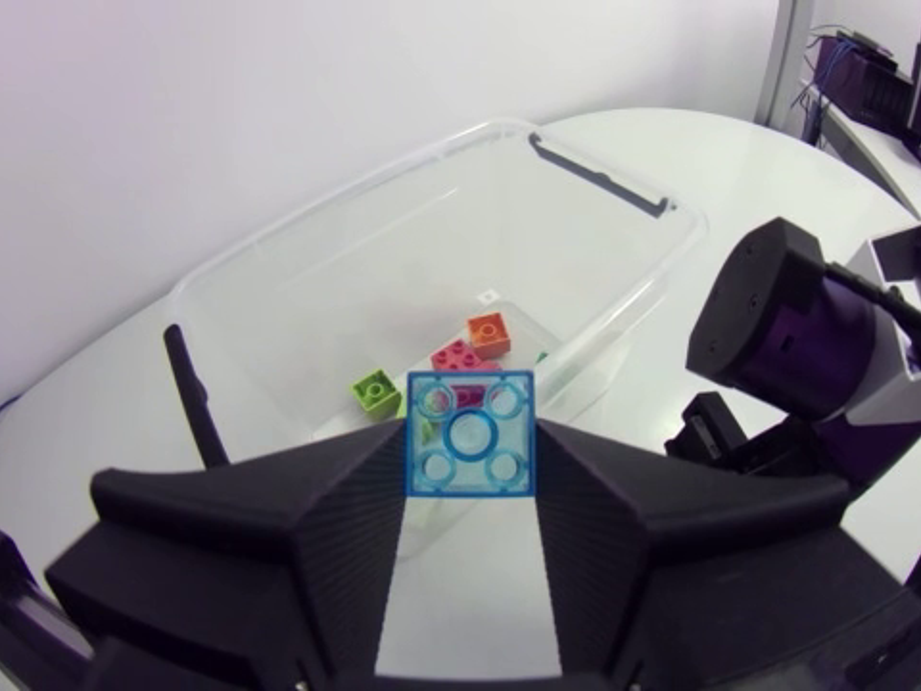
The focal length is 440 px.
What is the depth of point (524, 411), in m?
0.104
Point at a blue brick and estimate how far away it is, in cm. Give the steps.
Location: (472, 436)
Edges: (470, 373), (470, 496)
Size in pixels = 496 - 373 = 123 px
Real size ≈ 3.1 cm
Distance from the camera = focal length * real size / size in pixels = 440 * 3.1 / 123 = 11.1 cm
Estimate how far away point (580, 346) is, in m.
0.173
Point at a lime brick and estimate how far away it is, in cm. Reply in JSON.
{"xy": [380, 392], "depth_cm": 34.0}
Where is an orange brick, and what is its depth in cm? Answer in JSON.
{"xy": [488, 331], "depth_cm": 37.7}
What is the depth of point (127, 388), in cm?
38.7
